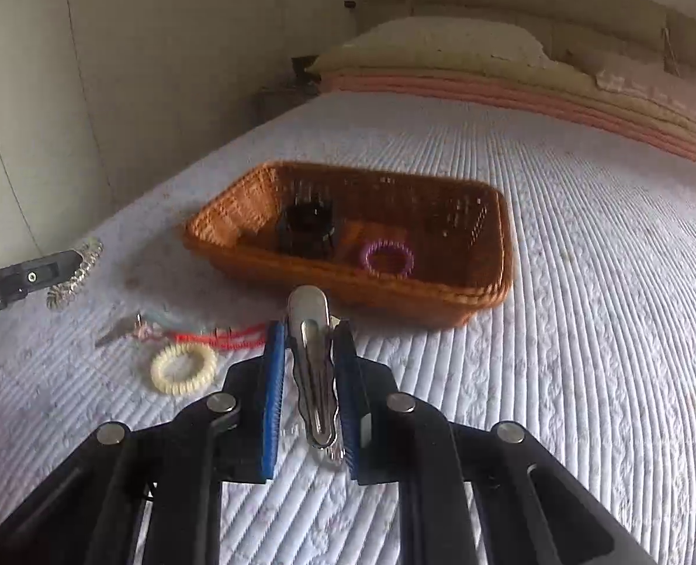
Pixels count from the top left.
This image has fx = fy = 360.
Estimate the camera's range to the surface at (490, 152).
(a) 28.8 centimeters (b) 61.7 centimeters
b

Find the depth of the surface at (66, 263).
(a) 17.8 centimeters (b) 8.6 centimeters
a

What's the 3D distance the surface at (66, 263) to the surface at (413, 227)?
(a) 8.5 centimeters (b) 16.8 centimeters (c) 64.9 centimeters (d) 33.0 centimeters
d

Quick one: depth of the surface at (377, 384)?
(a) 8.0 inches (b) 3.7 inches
b

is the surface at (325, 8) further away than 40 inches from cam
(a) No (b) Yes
b

